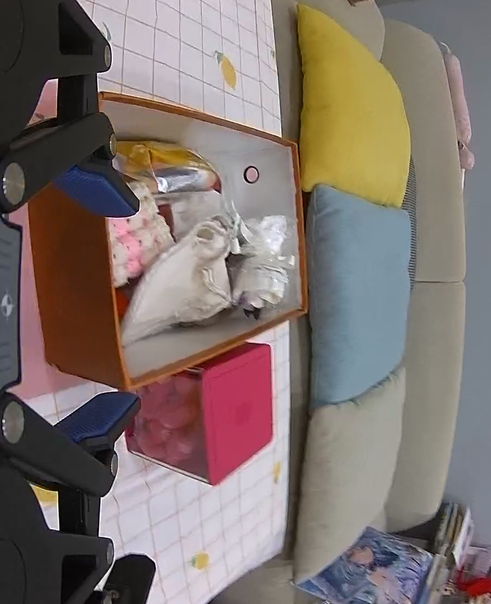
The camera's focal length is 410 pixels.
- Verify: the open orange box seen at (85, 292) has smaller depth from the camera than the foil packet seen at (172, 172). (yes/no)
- Yes
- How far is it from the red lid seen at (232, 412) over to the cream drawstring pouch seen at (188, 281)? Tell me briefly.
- My estimate is 13.4 cm.
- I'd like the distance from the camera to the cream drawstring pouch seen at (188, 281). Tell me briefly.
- Estimated at 39.8 cm.
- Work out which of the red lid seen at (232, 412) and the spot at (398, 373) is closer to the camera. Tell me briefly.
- The closer one is the red lid seen at (232, 412).
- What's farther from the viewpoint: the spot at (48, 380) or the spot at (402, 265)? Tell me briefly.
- The spot at (402, 265) is further away.
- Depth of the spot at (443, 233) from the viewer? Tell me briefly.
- That's 127.7 cm.
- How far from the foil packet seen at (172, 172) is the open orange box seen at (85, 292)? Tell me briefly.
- approx 15.7 cm
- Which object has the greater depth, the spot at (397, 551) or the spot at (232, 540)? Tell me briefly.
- Farther: the spot at (397, 551)
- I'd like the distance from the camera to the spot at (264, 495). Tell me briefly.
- The depth is 68.2 cm.
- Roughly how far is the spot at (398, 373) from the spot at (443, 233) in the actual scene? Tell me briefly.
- Straight line: 57.5 cm.
